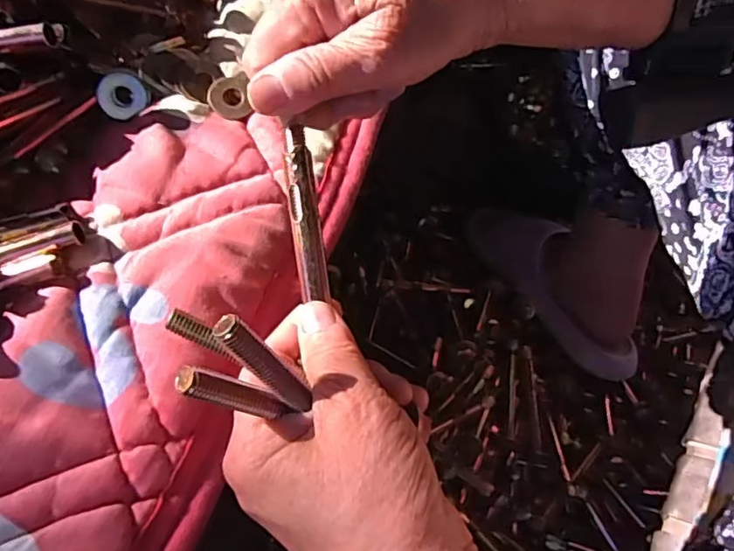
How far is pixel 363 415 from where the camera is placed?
0.18m

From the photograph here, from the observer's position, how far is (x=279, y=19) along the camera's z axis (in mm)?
217

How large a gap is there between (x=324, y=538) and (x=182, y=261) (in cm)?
13.9

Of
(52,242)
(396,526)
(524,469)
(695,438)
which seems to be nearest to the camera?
(396,526)

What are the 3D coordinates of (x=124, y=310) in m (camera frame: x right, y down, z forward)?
(-0.106, 0.015, 0.246)

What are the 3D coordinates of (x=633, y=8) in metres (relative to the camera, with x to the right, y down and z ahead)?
(0.109, -0.109, 0.231)

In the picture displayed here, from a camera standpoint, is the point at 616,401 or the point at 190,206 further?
the point at 616,401

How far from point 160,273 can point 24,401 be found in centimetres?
7.2

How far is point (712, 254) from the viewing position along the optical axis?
0.37 m

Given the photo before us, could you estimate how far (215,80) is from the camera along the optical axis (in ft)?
1.01

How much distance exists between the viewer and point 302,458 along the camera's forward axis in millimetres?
179

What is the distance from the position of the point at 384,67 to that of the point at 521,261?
44.1cm

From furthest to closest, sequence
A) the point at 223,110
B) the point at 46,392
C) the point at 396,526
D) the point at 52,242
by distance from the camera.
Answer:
the point at 223,110 > the point at 52,242 > the point at 46,392 > the point at 396,526

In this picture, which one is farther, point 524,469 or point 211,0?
point 524,469

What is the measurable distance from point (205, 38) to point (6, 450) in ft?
0.80

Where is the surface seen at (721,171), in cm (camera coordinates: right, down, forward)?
(22.0, -6.4, 35.0)

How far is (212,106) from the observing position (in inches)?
11.96

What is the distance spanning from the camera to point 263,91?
216 millimetres

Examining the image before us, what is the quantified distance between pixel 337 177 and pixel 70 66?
0.16 m

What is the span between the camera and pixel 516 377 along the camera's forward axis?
0.54 meters

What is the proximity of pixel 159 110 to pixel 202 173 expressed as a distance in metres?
0.05

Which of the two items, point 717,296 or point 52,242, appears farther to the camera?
point 717,296

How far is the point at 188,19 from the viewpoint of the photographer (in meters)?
0.35
